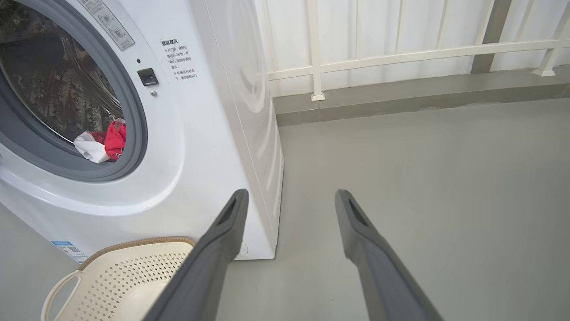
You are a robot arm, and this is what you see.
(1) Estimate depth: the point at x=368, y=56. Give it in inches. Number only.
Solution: 44.0
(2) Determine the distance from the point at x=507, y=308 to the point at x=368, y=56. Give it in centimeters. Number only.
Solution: 114.0
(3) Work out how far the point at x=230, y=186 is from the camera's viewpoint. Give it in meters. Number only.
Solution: 0.406
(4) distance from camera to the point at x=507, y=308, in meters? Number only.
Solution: 0.413
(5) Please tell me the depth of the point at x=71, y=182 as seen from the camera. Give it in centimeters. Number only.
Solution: 42.8
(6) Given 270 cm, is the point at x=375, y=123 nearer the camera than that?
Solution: Yes
